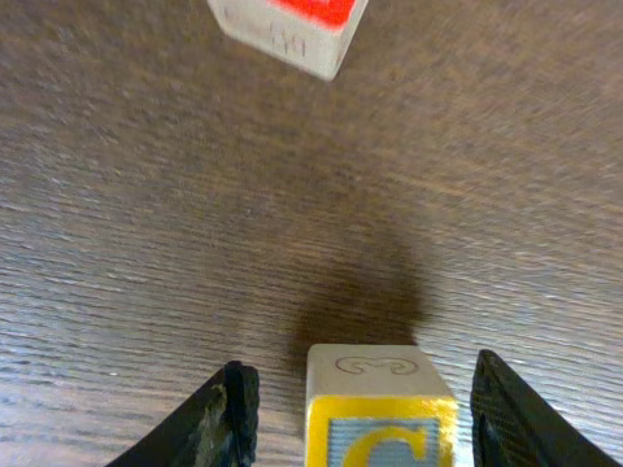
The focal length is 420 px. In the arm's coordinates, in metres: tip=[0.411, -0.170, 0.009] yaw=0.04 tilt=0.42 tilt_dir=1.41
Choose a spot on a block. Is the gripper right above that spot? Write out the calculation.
Block: pixel (379, 396)
Where the gripper would land: (345, 383)
Gap right in the picture ≈ 0.006 m
Gap up in the picture ≈ 0.003 m
Picture right, in the arm's axes = (cos(yaw), sin(yaw)) = (cos(0.04), sin(0.04)) = (0.999, 0.040)
Picture up, in the arm's axes = (-sin(yaw), cos(yaw)) = (-0.040, 0.999)
Move = gap right × picture right + gap up × picture up = 0.006 × (0.999, 0.040) + 0.003 × (-0.040, 0.999) = (0.006, 0.003) m
New position = tip + move = (0.411, -0.170) + (0.006, 0.003) = (0.417, -0.167) m
Length of the move = √(0.006² + 0.003²) = 0.007 m
Lined up (within 0.02 m)? 0.007 < 0.02, so yes
